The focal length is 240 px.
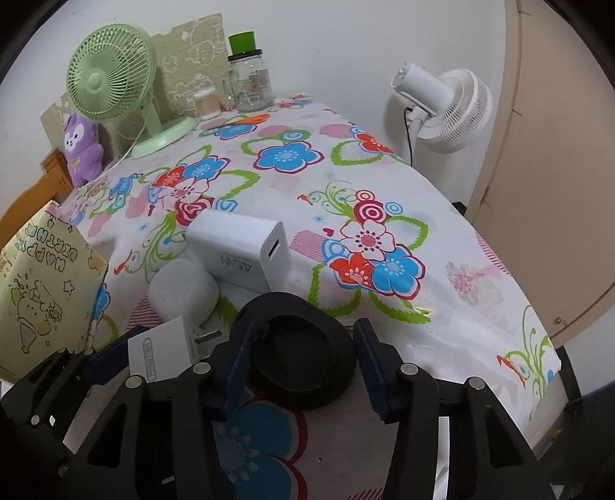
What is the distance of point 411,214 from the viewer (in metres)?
0.18

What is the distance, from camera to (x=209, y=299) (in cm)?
13.8

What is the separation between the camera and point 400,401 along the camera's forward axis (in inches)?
2.53

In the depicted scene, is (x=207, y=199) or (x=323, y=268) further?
(x=207, y=199)

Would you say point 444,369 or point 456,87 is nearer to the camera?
point 444,369

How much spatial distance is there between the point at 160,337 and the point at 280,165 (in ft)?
0.69

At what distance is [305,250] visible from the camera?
0.550ft

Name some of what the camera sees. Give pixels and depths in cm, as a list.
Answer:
- black round case (304, 358): 10.8 cm

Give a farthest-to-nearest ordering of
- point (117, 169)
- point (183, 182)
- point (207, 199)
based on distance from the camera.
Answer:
point (117, 169), point (183, 182), point (207, 199)

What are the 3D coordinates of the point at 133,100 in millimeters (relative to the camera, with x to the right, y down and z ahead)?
(-314, -299, 268)

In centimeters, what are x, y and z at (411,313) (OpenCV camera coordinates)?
(6.3, 3.0, 12.8)

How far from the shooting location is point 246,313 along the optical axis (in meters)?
0.13

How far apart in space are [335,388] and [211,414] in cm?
5.9

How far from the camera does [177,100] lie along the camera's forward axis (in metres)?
0.43

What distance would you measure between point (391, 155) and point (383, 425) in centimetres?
26.5

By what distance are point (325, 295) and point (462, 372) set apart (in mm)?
96

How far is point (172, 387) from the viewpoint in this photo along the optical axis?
0.07 meters

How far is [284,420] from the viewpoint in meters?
0.10
